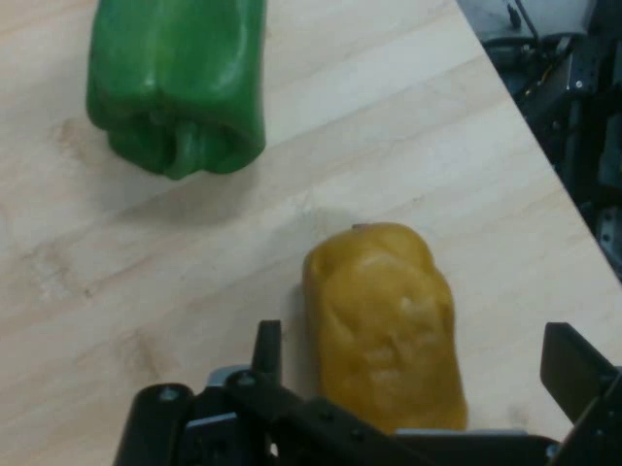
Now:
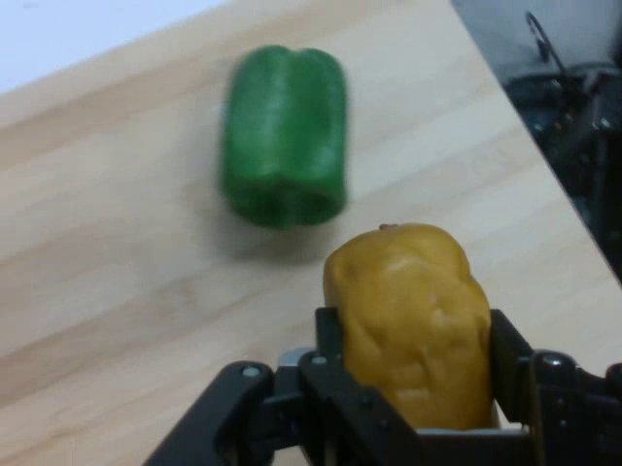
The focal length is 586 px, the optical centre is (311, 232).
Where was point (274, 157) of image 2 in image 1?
[154, 69]
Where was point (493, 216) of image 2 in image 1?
[449, 164]
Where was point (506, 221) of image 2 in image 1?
[465, 172]
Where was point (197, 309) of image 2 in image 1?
[72, 280]
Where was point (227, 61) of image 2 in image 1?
out of view
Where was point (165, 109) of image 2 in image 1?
[36, 25]
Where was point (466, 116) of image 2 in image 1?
[418, 42]
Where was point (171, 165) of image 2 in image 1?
[41, 96]
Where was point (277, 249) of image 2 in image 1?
[179, 205]
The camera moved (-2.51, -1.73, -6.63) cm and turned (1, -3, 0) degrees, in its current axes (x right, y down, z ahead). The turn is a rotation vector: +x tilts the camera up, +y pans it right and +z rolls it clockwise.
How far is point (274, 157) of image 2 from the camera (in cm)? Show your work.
In image 1: (154, 69)
Lens distortion: small
Corrected for the turn = (154, 69) rotated by (-1, 3, 0) degrees = (187, 82)
Parallax in x = 187 − 274 = -87 px
Pixels from centre = 187 − 311 = -124 px
Depth = (focal length × move right − pixels from centre × move ahead) / parallax = (586 × (-2.51) − (-124) × (-6.63)) / (-87) = (-1470.86 − 822.12) / (-87) = -2292.98 / (-87) = 26.4 cm
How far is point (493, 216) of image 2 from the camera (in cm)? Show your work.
In image 1: (449, 164)
Lens distortion: small
Corrected for the turn = (449, 164) rotated by (-1, 3, 0) degrees = (482, 173)
Parallax in y = 173 − 216 = -43 px
Pixels from centre = 173 − 232 = -59 px
Depth = (focal length × move down − pixels from centre × move ahead) / parallax = (586 × (-1.73) − (-59) × (-6.63)) / (-43) = (-1013.78 − 391.17) / (-43) = -1404.95 / (-43) = 32.7 cm
